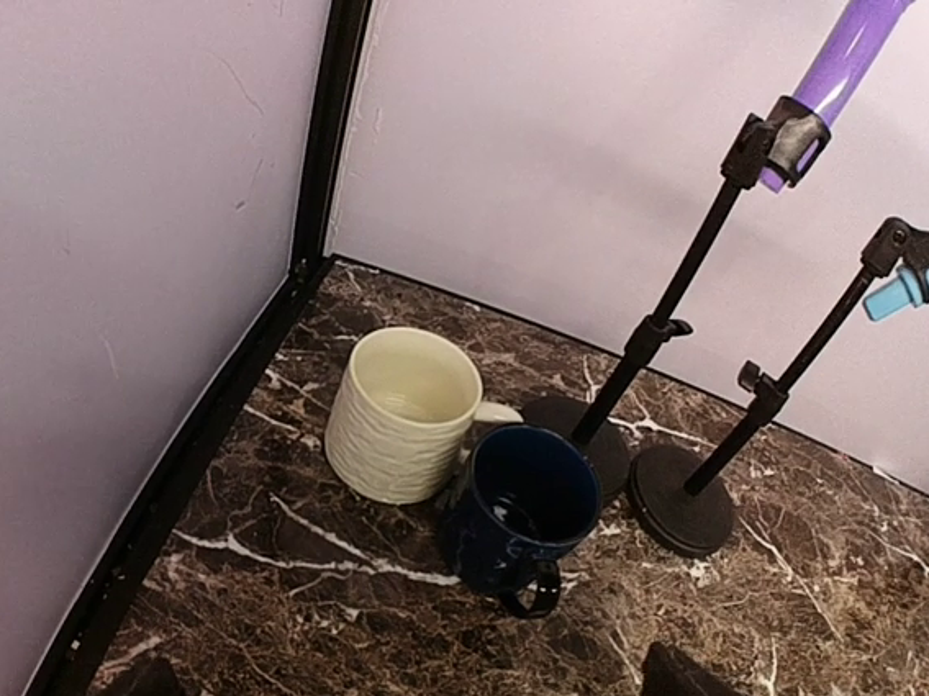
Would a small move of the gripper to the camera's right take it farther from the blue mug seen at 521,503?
no
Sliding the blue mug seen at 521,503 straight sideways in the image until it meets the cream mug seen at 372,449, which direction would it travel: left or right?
left
